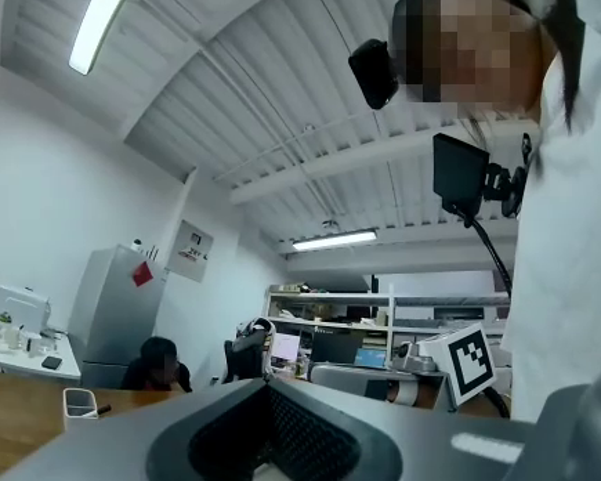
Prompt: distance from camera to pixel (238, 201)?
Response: 279.3 cm

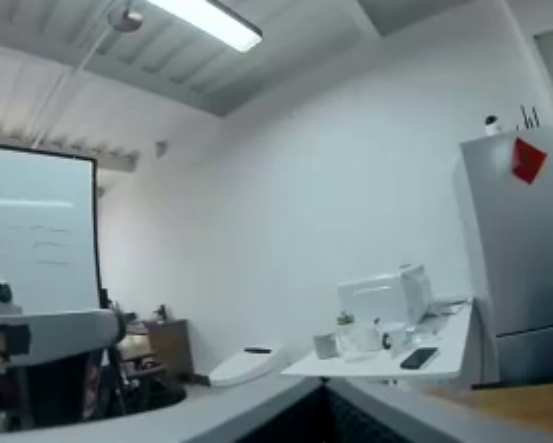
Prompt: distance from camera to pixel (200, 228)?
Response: 325.1 cm

